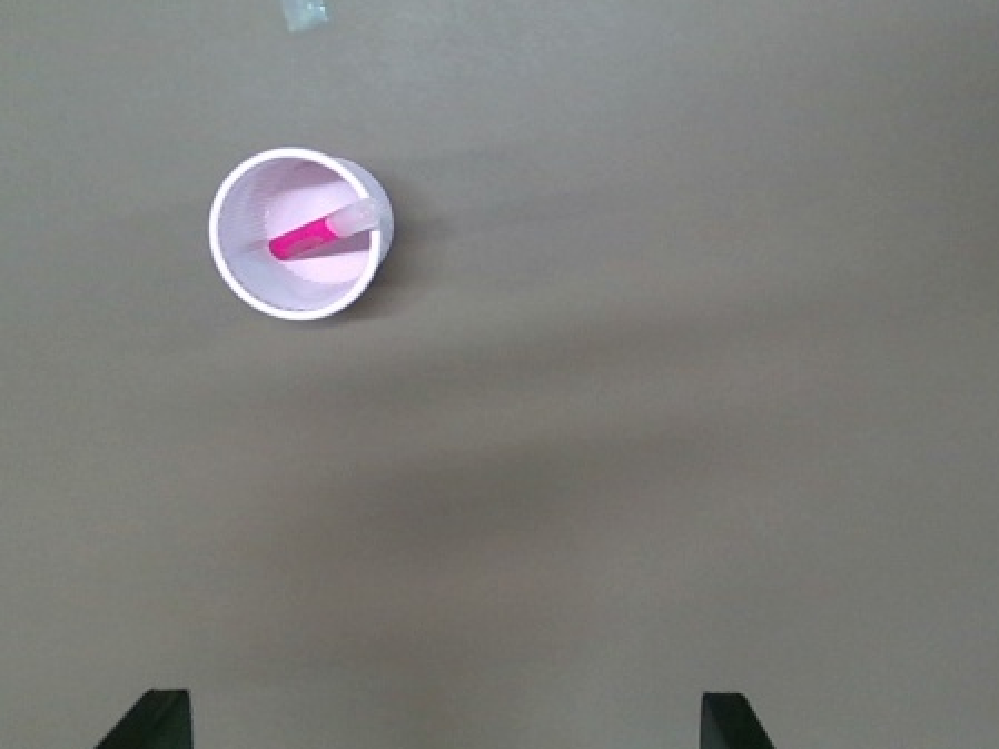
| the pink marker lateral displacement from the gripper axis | 70 millimeters left |
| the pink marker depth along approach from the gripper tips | 296 millimeters |
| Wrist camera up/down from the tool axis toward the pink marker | Up |
